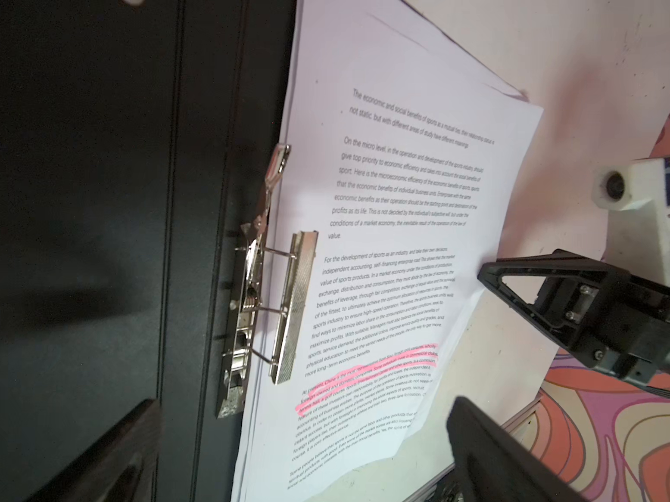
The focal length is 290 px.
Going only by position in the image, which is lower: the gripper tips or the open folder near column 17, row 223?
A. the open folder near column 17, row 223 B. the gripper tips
B.
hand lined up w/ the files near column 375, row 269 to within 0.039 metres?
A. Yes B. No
B.
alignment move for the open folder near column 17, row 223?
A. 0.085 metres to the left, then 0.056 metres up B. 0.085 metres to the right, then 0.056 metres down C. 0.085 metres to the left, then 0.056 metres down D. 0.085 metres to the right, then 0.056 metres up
A.
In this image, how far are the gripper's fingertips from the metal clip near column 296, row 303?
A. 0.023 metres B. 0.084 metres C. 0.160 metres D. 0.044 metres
D.
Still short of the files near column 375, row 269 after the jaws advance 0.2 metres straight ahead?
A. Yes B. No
B.
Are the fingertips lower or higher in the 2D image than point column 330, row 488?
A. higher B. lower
A.
